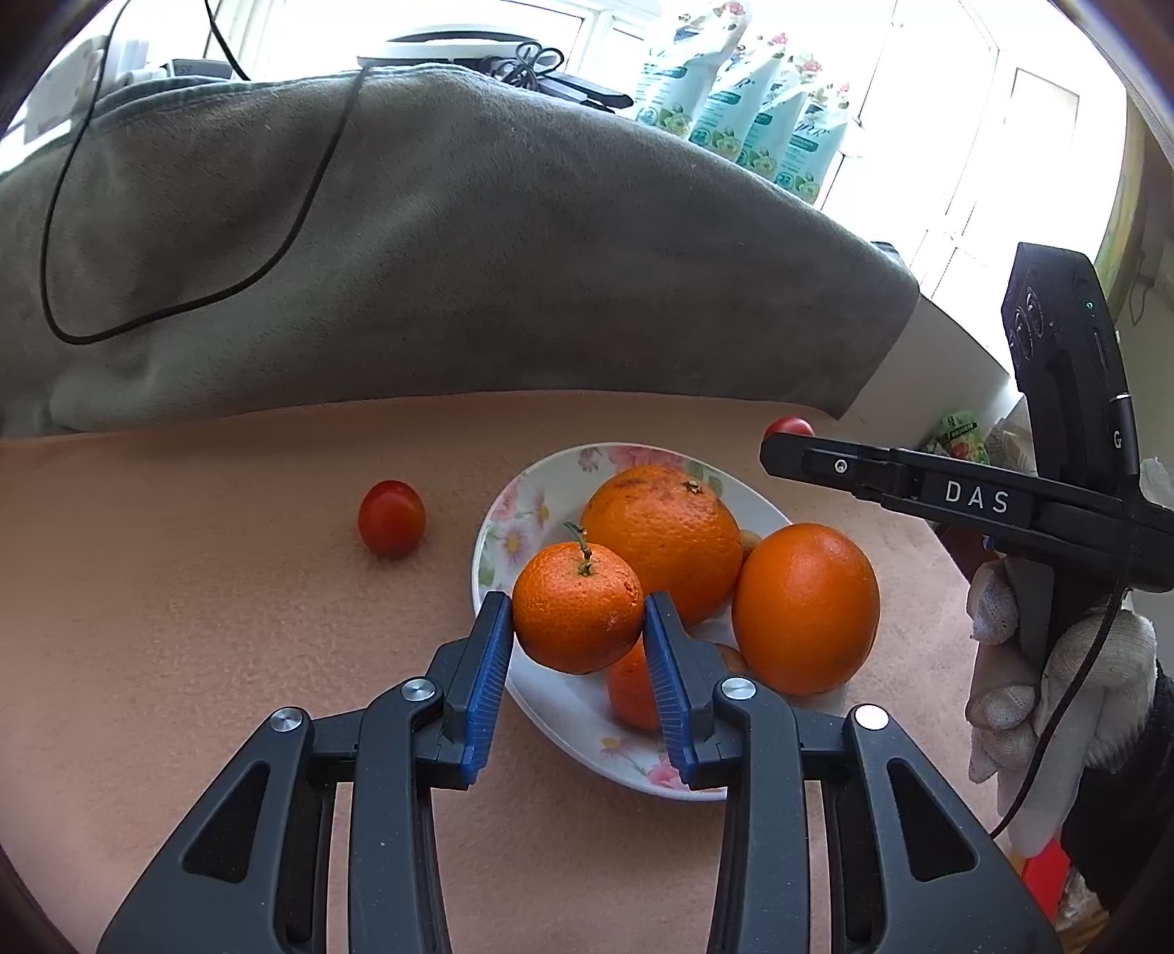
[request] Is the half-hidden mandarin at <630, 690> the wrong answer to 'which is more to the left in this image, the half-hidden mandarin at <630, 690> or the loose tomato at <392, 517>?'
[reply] yes
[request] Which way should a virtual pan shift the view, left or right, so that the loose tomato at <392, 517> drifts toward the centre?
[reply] left
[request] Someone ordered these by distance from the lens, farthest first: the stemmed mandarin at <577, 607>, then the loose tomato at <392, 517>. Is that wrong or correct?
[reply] wrong
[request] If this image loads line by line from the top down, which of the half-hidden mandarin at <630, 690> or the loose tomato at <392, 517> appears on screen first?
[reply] the loose tomato
